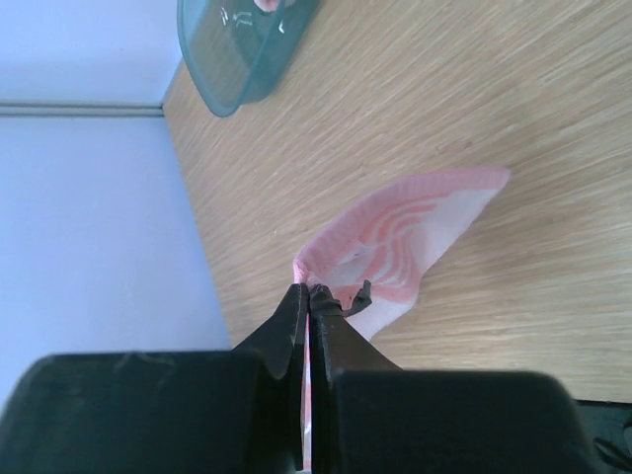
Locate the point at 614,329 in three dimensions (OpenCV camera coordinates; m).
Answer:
(0.236, 0.074, 0.304)

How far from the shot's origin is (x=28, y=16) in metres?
0.632

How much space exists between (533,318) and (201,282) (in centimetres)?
78.0

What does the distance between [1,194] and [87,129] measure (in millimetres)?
231

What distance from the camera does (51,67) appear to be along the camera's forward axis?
75.6 cm

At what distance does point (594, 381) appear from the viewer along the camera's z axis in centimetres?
32.2

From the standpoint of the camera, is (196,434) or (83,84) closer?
(196,434)

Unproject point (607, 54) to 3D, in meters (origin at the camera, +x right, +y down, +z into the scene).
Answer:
(0.208, -0.130, 0.274)

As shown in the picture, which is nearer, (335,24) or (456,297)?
(456,297)

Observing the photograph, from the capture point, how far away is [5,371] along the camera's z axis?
2.340ft

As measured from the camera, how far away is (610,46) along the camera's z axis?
27.2cm

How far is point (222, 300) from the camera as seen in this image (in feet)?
2.948

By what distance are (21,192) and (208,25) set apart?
532 millimetres

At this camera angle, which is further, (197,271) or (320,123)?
(197,271)

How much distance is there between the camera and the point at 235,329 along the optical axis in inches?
34.46

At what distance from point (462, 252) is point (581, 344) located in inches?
5.02

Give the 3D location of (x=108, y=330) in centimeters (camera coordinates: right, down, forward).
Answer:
(-45.0, 20.1, 82.4)

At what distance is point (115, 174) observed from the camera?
914 millimetres

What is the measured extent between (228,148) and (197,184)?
0.632 ft

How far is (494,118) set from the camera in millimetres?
344

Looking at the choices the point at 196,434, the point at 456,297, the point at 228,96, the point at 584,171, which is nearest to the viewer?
the point at 196,434

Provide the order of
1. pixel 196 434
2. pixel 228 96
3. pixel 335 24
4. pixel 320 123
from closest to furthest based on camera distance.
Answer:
pixel 196 434, pixel 335 24, pixel 320 123, pixel 228 96

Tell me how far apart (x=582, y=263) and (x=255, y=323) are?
24.00 inches
